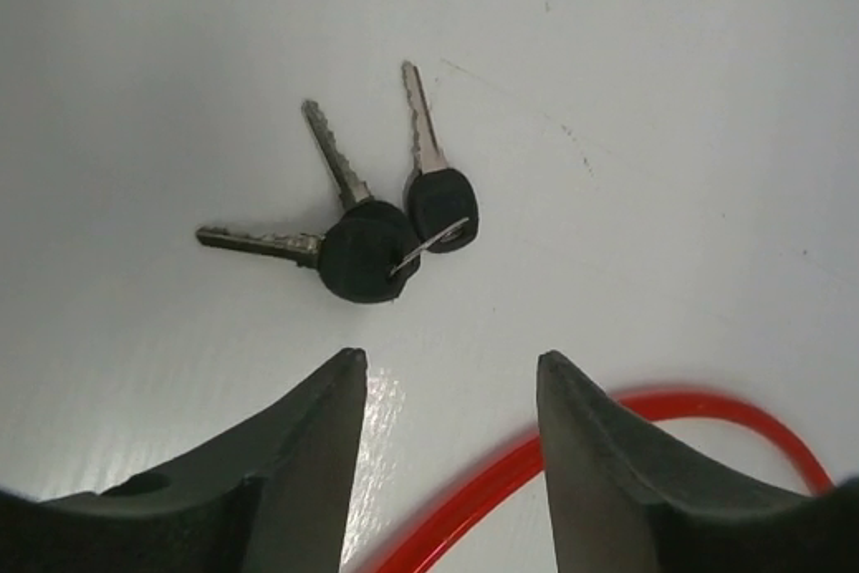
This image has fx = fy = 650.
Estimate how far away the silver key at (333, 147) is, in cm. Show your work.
True size ≈ 3.3 cm
Opposite edges: (312, 102), (359, 202)
Apparent size = √((359 − 312)² + (202 − 102)²) = 110 px
Distance from the camera = focal length × true size ÷ apparent size = 650 × 3.3 ÷ 110 = 19.5 cm
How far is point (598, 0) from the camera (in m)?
0.250
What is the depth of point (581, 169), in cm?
25.5
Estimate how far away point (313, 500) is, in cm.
10.1
